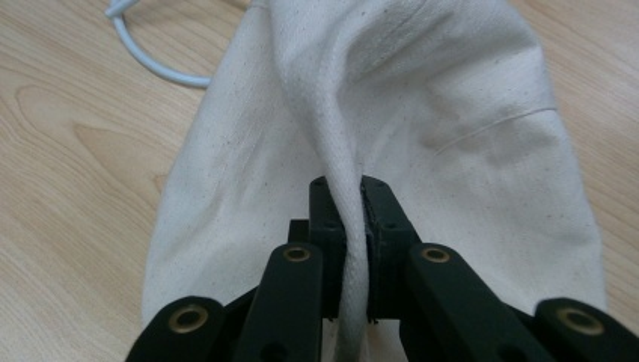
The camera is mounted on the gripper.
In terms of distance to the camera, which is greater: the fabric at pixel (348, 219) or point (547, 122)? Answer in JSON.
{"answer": "point (547, 122)"}
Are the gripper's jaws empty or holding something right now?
Holding a fold of cloth
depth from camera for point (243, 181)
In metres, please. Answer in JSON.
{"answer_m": 0.146}
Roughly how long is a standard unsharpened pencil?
A standard unsharpened pencil is about 19 centimetres long.
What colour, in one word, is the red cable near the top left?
White
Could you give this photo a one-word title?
Grasp
